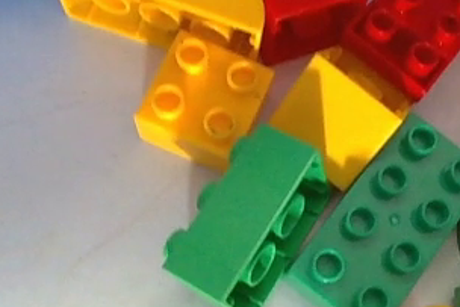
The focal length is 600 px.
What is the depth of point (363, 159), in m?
0.173
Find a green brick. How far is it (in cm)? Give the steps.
Location: (247, 221)
Endpoints: (201, 292), (304, 142)
Size in pixels = √((304 − 201)² + (292 − 142)²) = 182 px
Real size ≈ 4.7 cm
Distance from the camera = focal length × real size ÷ size in pixels = 600 × 4.7 ÷ 182 = 15.5 cm
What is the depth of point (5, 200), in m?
0.175
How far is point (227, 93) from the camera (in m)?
0.173
